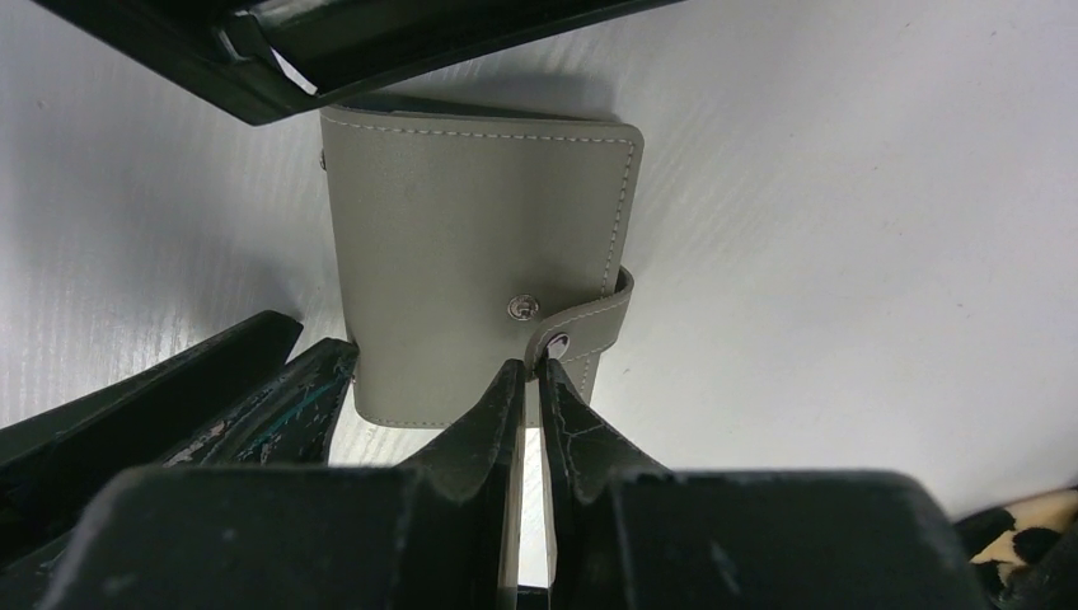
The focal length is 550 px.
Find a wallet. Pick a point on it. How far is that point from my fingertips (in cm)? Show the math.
Where the fingertips would meet: pixel (530, 369), depth ≈ 15.0 cm
Wallet: pixel (481, 193), depth ≈ 13.3 cm
Forward = object depth - fingertip depth = 13.3 - 15.0 = -1.7 cm
Right of the fingertips ≈ -1.2 cm
Down from the fingertips ≈ -4.4 cm
Distance = √(forward² + right² + down²) = √((-1.7)² + (-1.2)² + (-4.4)²) = 4.9 cm
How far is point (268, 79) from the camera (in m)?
0.092
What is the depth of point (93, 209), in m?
0.144
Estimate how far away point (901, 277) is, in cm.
19.6
